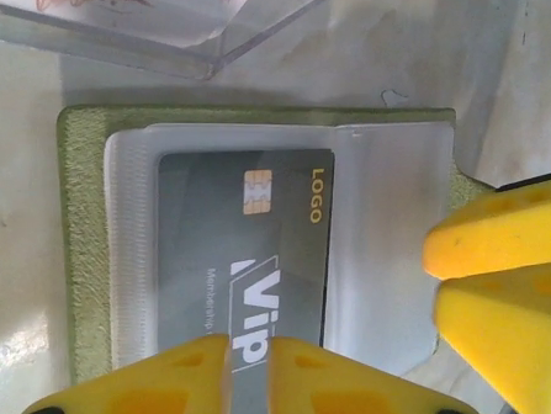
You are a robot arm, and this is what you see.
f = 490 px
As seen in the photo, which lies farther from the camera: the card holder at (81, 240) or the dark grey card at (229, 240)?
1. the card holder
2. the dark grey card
2. the dark grey card

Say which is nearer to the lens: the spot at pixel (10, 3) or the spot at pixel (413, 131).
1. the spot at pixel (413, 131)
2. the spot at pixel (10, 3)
2. the spot at pixel (10, 3)

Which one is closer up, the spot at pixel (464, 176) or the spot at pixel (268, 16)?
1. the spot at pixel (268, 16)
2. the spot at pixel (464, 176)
1. the spot at pixel (268, 16)

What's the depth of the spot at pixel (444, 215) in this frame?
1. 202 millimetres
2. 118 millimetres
1. 202 millimetres

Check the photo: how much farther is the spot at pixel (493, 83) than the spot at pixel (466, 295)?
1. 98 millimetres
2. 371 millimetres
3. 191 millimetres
1. 98 millimetres

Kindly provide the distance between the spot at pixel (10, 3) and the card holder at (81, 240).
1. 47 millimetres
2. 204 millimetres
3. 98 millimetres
1. 47 millimetres

